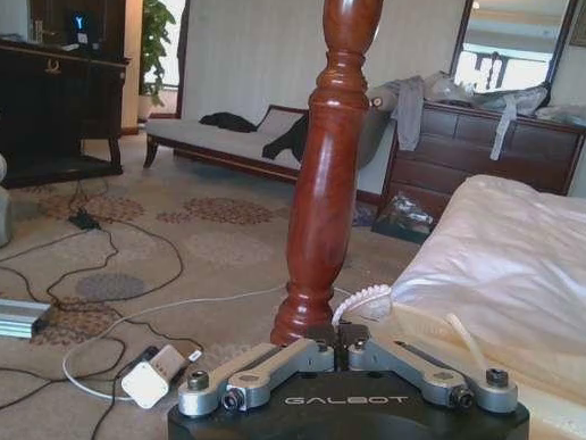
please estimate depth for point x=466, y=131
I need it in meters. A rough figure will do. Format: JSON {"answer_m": 2.92}
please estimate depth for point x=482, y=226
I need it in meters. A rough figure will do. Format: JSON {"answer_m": 0.88}
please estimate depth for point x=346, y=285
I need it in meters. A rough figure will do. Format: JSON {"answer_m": 2.04}
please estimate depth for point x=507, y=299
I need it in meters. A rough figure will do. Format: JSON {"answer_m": 0.55}
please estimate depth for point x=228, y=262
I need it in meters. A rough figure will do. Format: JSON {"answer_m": 2.13}
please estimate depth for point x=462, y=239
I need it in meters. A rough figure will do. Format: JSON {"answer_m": 0.78}
